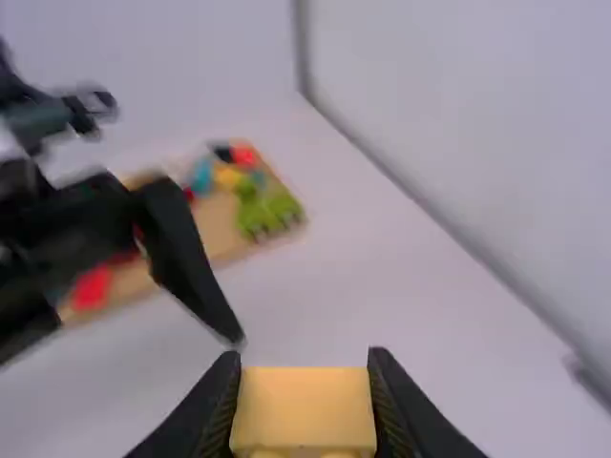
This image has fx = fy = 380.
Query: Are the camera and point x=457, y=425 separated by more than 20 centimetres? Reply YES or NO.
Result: YES
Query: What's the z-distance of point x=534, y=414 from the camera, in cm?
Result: 36.9 centimetres
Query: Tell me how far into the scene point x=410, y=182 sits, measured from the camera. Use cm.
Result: 64.8 centimetres
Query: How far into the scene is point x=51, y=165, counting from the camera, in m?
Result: 0.717 metres
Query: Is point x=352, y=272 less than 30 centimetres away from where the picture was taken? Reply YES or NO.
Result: NO
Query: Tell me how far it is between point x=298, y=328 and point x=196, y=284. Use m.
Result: 0.307 metres
